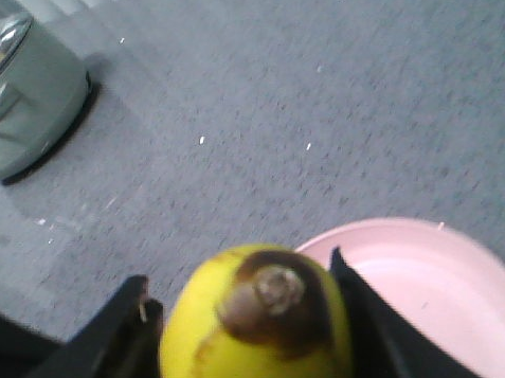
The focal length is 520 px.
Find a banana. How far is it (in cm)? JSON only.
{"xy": [254, 358], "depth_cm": 7.8}
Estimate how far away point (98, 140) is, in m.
0.733
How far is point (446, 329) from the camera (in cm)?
29.6
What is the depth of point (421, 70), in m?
0.441
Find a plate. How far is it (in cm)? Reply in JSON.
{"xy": [454, 291], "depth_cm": 30.4}
